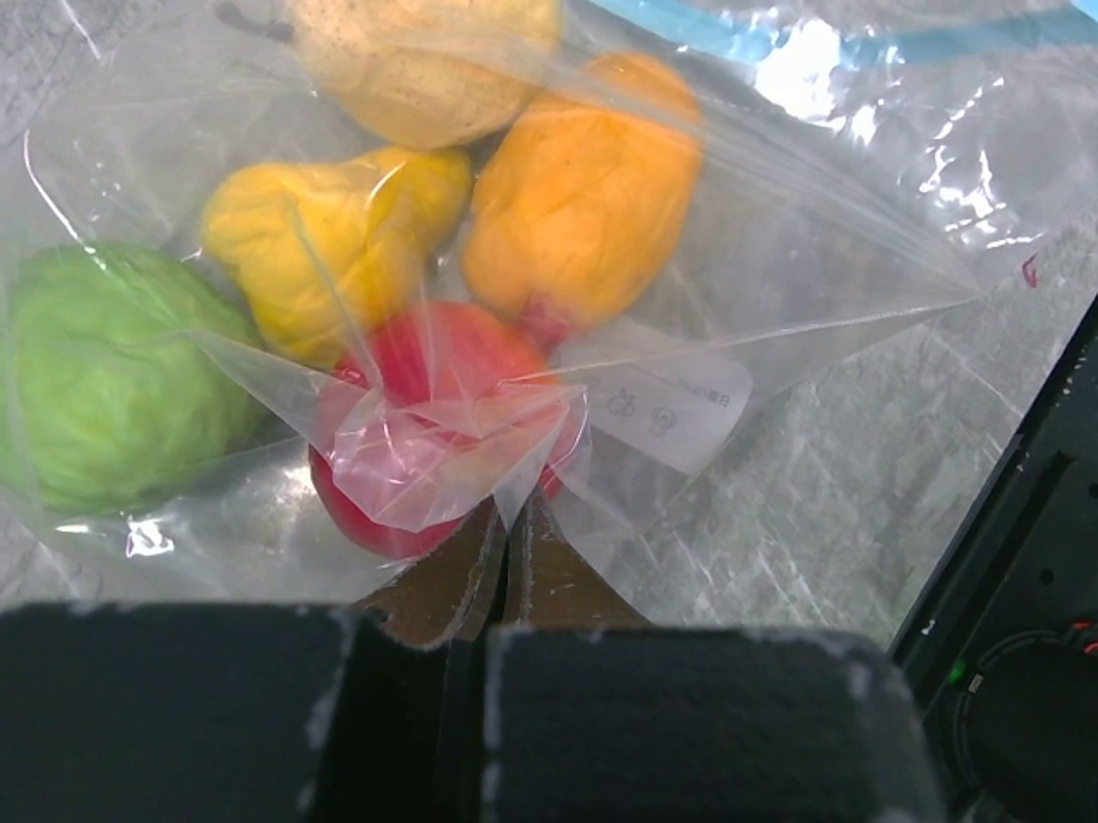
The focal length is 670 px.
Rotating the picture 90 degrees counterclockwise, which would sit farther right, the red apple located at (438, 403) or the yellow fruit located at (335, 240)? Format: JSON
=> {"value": "the red apple"}
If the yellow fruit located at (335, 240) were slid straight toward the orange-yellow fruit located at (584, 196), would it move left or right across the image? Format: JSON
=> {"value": "right"}
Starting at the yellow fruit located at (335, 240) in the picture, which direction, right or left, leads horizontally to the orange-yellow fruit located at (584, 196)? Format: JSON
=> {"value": "right"}
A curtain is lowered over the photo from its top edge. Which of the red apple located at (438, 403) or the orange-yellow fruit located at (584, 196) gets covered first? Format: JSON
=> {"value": "the orange-yellow fruit"}
